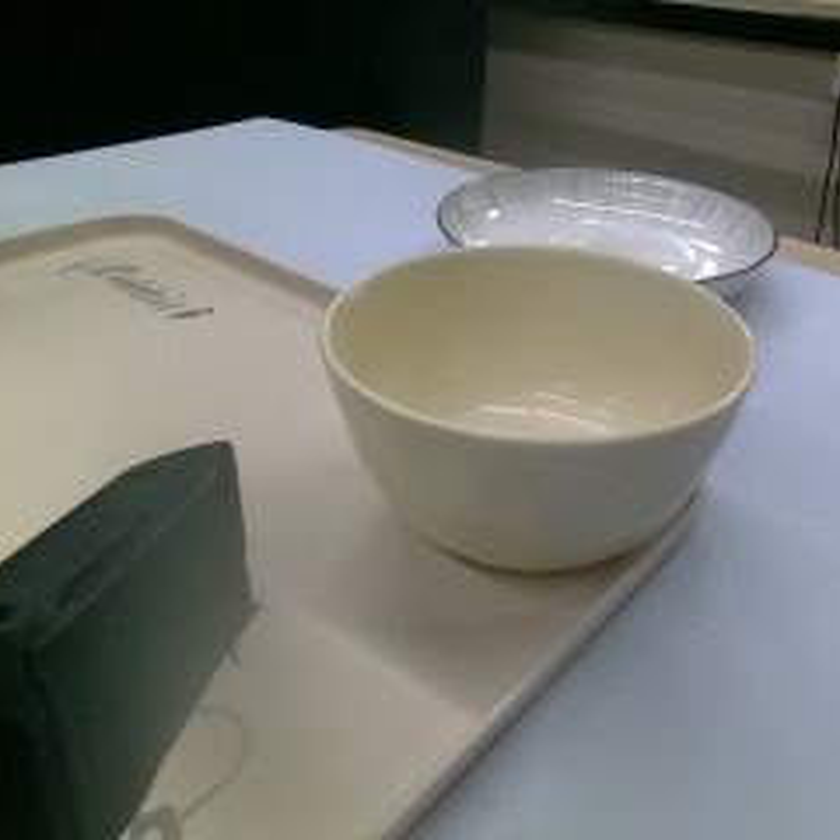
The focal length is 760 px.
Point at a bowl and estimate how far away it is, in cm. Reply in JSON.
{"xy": [540, 400], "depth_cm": 29.2}
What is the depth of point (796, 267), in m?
0.432
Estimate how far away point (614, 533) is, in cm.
20.5
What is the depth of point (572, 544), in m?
0.204
